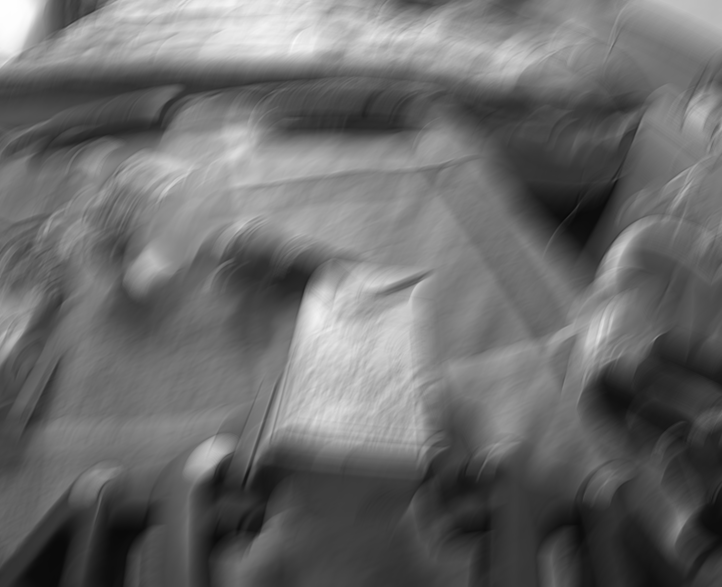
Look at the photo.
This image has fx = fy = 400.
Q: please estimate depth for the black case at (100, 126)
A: 28.9 cm
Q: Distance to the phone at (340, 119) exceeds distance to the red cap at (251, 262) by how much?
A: 18.2 cm
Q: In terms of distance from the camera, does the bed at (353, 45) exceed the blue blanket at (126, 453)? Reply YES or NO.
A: YES
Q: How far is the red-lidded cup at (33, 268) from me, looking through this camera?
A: 15.7 cm
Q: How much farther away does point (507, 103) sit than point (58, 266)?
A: 58.6 cm
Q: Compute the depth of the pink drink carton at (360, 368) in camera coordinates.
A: 9.6 cm
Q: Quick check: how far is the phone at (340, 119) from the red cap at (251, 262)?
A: 23.9 cm
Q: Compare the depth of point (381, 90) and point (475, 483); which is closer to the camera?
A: point (475, 483)
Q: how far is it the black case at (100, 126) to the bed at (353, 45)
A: 80.6 cm
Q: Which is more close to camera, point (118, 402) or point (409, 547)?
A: point (409, 547)
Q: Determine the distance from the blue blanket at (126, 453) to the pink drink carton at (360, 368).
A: 11.3 cm
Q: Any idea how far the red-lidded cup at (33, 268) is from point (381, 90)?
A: 68.0 cm
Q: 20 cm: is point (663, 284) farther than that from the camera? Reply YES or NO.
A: YES
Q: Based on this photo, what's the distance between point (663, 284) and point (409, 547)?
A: 38.7 cm
